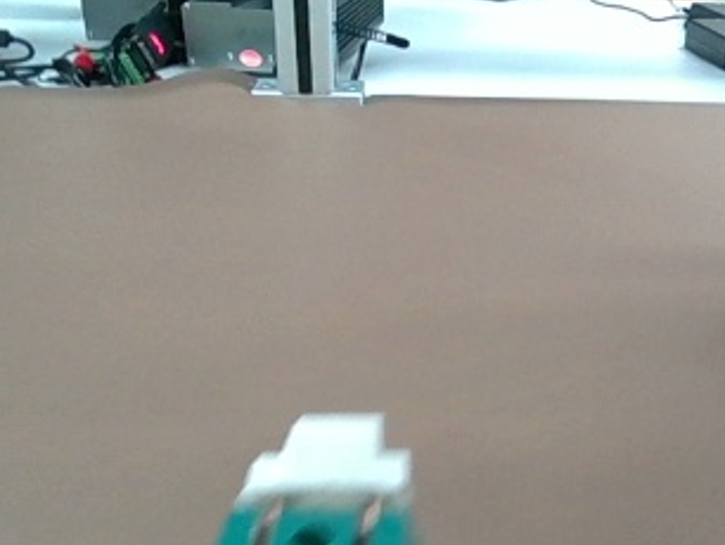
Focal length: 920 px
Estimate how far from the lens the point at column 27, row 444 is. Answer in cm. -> 31.9 centimeters
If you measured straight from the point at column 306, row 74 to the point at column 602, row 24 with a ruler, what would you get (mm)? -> 473 millimeters
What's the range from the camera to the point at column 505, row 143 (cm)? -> 60.0 centimeters
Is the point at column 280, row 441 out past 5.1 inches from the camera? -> yes
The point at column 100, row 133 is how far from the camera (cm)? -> 62.2 centimeters
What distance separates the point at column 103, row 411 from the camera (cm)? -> 33.4 centimeters
